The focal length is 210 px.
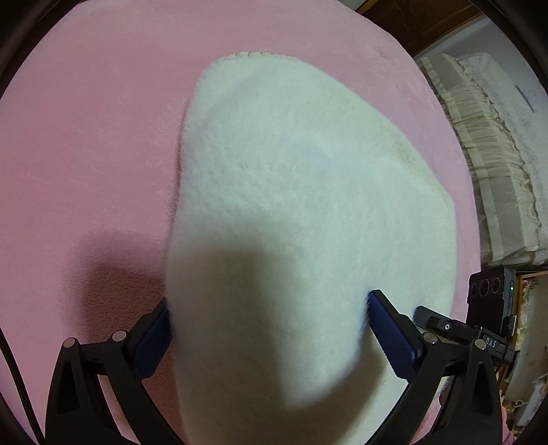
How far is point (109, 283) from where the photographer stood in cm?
8.6

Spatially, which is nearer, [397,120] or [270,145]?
[270,145]

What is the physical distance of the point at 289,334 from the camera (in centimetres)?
10.0

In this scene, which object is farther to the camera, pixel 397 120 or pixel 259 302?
pixel 397 120

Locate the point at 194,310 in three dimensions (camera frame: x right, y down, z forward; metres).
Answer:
(-0.042, 0.040, 0.100)

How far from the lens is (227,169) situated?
0.109 m

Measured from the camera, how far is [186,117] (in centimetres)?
11.7

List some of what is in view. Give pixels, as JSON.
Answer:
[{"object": "pink bed cover", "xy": [86, 137]}, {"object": "white fluffy garment", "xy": [301, 178]}]

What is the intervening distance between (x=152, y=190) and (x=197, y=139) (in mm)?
40

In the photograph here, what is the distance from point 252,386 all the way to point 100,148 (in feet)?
0.536

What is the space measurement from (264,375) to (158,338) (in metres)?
0.057

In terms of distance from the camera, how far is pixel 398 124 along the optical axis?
0.768 ft

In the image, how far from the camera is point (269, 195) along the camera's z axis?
0.110 m

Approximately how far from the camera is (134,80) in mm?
103

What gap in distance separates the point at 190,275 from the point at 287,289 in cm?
5.1

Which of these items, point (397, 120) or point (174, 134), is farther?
point (397, 120)

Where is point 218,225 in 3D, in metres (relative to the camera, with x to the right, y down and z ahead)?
(-0.029, -0.004, 0.107)

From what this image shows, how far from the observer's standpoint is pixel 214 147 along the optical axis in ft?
0.364
